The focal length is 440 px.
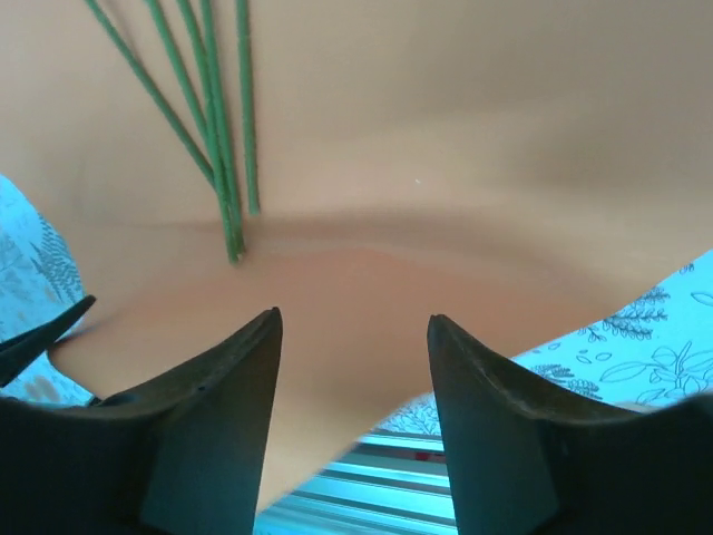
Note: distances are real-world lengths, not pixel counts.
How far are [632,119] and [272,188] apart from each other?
0.170 metres

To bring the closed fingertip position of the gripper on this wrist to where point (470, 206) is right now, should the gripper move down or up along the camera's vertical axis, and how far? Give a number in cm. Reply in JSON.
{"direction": "up", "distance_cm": 4.6}

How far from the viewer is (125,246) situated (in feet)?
1.049

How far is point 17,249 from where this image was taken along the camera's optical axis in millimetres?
391

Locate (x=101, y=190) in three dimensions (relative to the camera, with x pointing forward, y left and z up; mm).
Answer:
(304, 180, 53)

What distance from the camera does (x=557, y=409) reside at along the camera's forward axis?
0.224 feet

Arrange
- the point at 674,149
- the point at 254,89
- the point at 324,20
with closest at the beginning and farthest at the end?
1. the point at 674,149
2. the point at 324,20
3. the point at 254,89

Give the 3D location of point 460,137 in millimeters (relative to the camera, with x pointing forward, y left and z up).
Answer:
(188, -44, 55)

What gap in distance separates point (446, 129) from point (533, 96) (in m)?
0.037

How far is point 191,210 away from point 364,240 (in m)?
0.119

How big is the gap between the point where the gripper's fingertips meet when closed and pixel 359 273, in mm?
93

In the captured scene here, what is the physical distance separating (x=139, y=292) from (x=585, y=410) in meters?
0.338

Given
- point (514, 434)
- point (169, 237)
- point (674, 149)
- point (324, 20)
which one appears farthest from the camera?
point (169, 237)

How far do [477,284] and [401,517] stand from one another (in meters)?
0.206

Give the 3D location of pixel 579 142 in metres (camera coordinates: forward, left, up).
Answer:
(0.170, -0.086, 0.048)

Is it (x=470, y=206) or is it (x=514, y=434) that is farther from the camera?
(x=470, y=206)

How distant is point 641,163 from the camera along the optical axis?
164mm

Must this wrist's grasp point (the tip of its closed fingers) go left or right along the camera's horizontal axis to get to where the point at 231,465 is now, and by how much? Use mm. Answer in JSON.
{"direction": "left", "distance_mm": 26}

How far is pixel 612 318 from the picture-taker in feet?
0.633

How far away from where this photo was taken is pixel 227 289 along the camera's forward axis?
0.292 meters

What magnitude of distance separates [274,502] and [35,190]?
1.067ft

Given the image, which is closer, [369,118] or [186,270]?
[369,118]

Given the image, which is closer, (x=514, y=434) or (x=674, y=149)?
(x=514, y=434)

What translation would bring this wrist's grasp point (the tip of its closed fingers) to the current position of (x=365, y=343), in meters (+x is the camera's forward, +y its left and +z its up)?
(0.112, -0.006, -0.027)

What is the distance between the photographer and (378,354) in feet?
0.853

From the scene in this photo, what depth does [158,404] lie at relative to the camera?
71mm

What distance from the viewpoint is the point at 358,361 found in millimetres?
270
